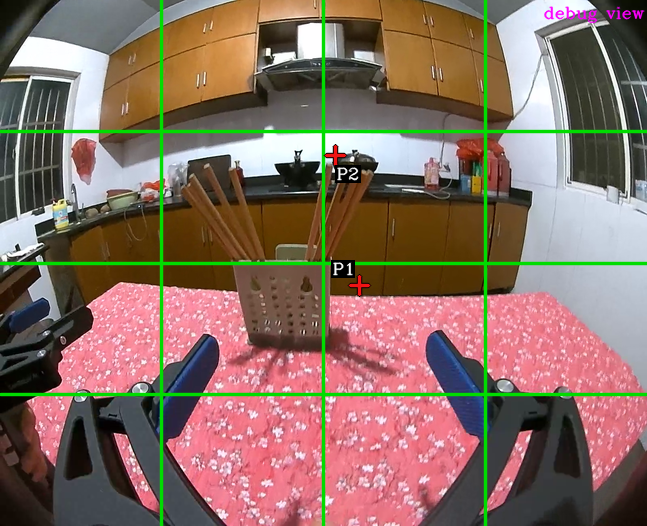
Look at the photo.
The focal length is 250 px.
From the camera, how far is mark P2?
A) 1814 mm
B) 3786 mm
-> A
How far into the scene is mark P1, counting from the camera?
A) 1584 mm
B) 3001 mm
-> A
